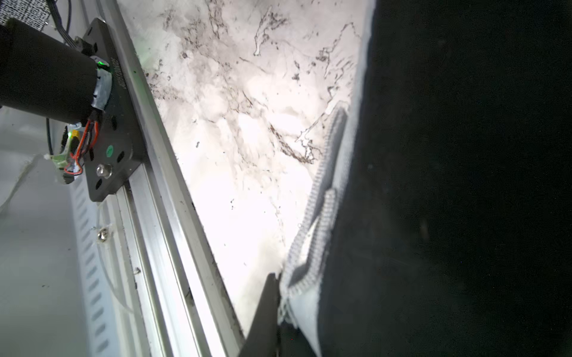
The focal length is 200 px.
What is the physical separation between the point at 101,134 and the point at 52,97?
0.04 m

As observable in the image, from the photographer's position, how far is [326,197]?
91 millimetres

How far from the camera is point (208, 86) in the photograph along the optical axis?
5.93 inches

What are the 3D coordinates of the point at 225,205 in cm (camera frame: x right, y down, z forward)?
(-3.3, 1.9, 12.7)

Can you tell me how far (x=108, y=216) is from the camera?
180 mm

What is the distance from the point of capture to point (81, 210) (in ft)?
0.68

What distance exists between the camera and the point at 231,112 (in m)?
0.14

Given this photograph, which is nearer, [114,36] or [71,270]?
[71,270]

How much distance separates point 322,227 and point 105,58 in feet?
0.85

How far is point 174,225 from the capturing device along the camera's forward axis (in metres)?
0.14

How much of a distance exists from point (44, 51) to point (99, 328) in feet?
0.69

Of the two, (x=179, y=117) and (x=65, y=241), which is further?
(x=65, y=241)

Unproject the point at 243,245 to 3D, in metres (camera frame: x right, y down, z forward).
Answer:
(-0.021, 0.040, 0.117)

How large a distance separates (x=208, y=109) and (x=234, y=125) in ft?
0.09

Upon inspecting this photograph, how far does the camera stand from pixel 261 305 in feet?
0.24

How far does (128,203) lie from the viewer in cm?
17.3

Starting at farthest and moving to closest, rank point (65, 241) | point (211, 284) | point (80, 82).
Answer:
1. point (65, 241)
2. point (80, 82)
3. point (211, 284)

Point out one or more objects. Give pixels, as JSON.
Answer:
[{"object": "black sleeve", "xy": [448, 185]}]
